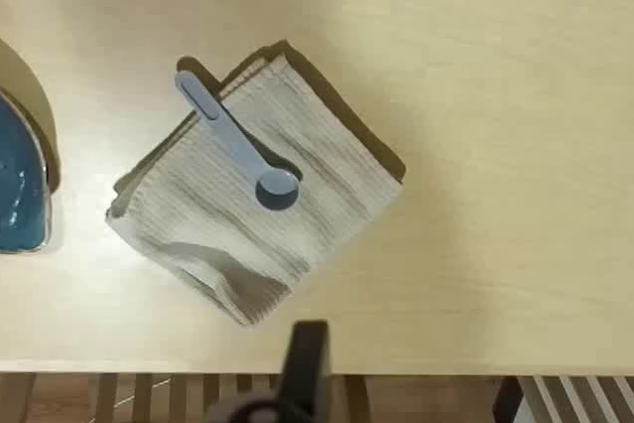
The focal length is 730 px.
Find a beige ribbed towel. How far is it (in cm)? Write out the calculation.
Position in the image: (237, 248)
Endpoints: (181, 124), (314, 269)
Size in pixels = sqrt((314 - 181)^2 + (269 - 124)^2) = 197 px
Actual size: about 18.7 cm
Distance from the camera = focal length * actual size / size in pixels = 730 * 18.7 / 197 = 69.3 cm
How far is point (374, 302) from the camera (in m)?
0.785
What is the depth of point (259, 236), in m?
0.688
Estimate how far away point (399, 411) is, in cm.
212.4
